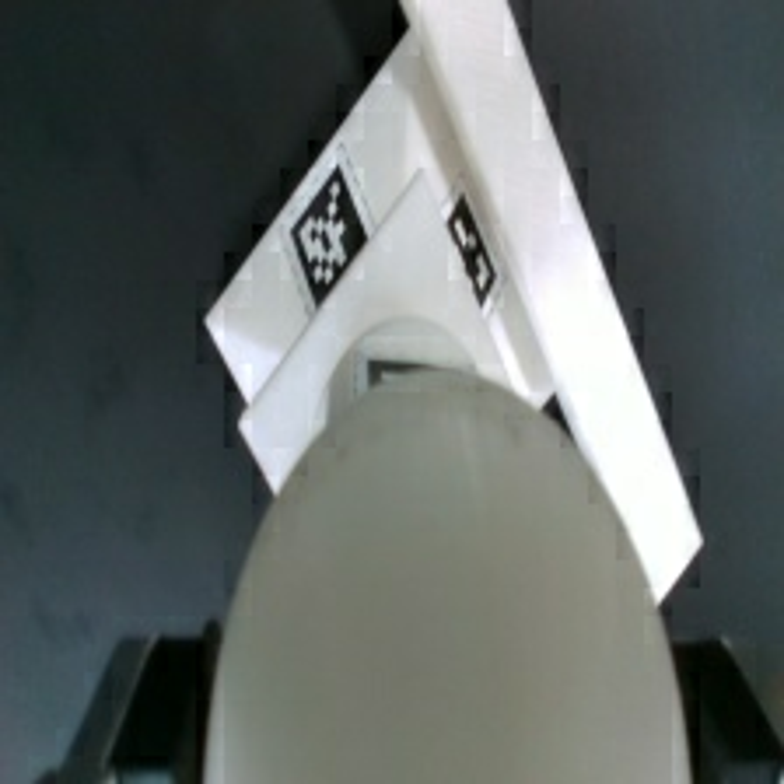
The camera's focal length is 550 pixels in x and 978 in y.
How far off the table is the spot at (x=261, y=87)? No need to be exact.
Its height is 0 centimetres.
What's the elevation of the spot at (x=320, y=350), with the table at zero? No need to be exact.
It's 6 centimetres up.
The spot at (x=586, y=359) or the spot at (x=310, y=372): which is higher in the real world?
The spot at (x=310, y=372) is higher.
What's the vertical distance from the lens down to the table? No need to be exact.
It's 19 centimetres up.
